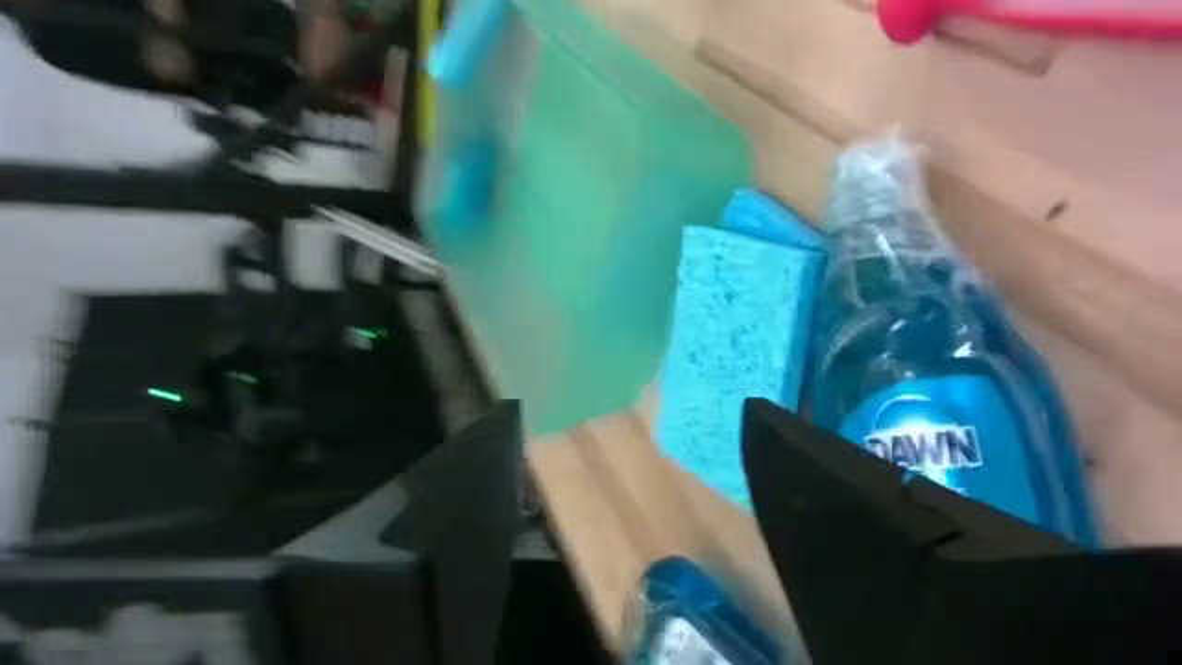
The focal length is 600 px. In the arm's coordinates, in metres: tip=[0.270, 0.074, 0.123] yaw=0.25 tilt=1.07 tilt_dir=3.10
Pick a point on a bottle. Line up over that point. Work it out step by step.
Bottle: at (933, 390)
Where the gripper would land: (948, 379)
Offset right in the image ≈ -0.003 m
Offset up in the image ≈ -0.003 m
Image right, in the arm's axes = (cos(yaw), sin(yaw)) = (cos(0.25), sin(0.25)) = (0.969, 0.247)
Image up, in the arm's axes = (-sin(yaw), cos(yaw)) = (-0.247, 0.969)
Move = offset right * image right + offset up * image up = -0.003 * (0.969, 0.247) + (-0.003) * (-0.247, 0.969) = (-0.002, -0.004) m
New position = tip + move = (0.270, 0.074) + (-0.002, -0.004) = (0.268, 0.070) m
Distance to move = sqrt((-0.002)^2 + (-0.004)^2) = 0.004 m
Lined up already (within 0.02 m)? 0.004 < 0.02, so yes
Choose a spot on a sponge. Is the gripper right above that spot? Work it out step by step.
Sponge: at (735, 351)
Where the gripper would land: (948, 379)
Offset right in the image ≈ -0.079 m
Offset up in the image ≈ -0.003 m
Image right, in the arm's axes = (cos(yaw), sin(yaw)) = (cos(0.25), sin(0.25)) = (0.969, 0.247)
Image up, in the arm's axes = (-sin(yaw), cos(yaw)) = (-0.247, 0.969)
Move = offset right * image right + offset up * image up = -0.079 * (0.969, 0.247) + (-0.003) * (-0.247, 0.969) = (-0.076, -0.022) m
New position = tip + move = (0.270, 0.074) + (-0.076, -0.022) = (0.194, 0.052) m
Distance to move = sqrt((-0.076)^2 + (-0.022)^2) = 0.079 m
Lined up (within 0.02 m)? 0.079 >= 0.02, so no
